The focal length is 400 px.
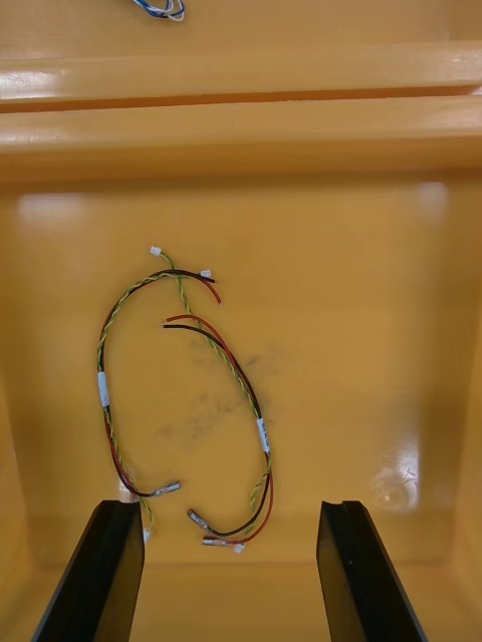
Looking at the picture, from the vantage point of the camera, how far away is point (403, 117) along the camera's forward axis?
15.3 centimetres

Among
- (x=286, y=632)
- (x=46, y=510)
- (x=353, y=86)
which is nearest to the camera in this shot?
(x=353, y=86)

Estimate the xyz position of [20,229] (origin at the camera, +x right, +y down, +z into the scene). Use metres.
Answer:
(-0.122, -0.053, 0.227)

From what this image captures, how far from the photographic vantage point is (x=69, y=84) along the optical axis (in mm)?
152

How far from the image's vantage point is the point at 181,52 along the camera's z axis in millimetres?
204

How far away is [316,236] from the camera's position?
0.226m

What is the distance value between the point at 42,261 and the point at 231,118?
142 millimetres

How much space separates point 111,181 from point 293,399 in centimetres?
16.9

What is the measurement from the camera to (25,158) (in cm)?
16.9

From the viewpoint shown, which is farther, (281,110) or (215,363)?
(215,363)

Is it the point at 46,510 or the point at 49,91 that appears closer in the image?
the point at 49,91

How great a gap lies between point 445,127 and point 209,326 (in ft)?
0.499

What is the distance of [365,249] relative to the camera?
0.228m

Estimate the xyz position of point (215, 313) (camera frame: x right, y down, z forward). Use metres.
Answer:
(-0.010, -0.004, 0.238)

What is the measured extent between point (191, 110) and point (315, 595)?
294mm

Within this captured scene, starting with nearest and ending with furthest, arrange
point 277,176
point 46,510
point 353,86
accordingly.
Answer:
point 353,86 < point 277,176 < point 46,510

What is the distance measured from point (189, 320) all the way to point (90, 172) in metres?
0.097

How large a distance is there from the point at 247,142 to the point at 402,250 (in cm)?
11.9

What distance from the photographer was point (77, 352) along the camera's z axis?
24.5cm

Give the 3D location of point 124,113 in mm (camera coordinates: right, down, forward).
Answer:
(-42, -81, 154)

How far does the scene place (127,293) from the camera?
0.769 ft

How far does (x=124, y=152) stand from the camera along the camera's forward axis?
0.163 m

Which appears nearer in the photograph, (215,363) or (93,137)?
(93,137)
